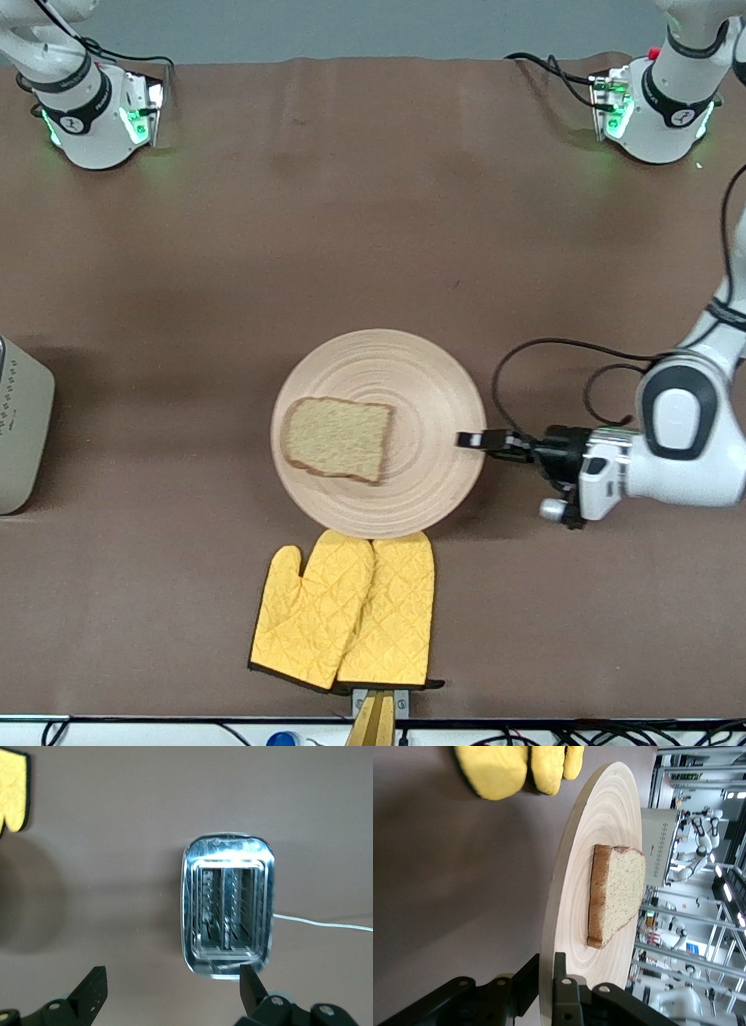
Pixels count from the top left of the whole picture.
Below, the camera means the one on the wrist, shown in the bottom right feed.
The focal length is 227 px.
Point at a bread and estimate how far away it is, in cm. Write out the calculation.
Location: (620, 889)
Edge pixels: (611, 936), (620, 846)
Span in the image = sqrt((620 - 611)**2 + (936 - 846)**2) = 90 px
True span ~ 9.6 cm
Depth = focal length * true span / span in the image = 227 * 9.6 / 90 = 24.2 cm
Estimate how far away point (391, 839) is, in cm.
15.2
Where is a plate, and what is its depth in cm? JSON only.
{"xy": [606, 840], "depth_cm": 23.0}
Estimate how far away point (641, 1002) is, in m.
0.10
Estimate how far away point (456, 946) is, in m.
0.22
